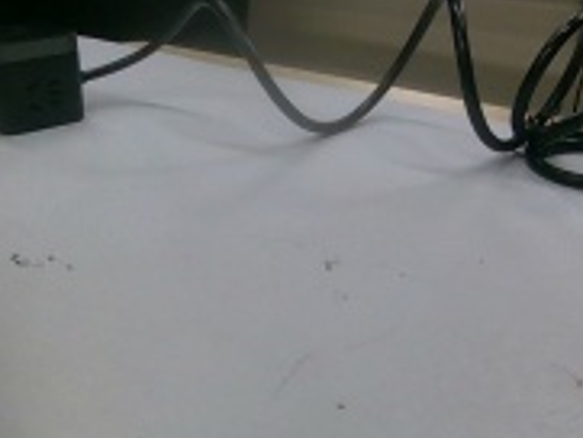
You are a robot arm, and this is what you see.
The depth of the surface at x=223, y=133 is 17.0 inches.
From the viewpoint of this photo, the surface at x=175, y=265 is 11.2 inches away.
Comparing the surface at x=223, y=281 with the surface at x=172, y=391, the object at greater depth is the surface at x=223, y=281.
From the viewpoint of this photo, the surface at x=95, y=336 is 9.5 inches away.
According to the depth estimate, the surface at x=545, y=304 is 10.7 inches from the camera.
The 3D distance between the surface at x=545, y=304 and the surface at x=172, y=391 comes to 5.7 inches.
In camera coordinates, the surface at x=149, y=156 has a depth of 15.6 inches.
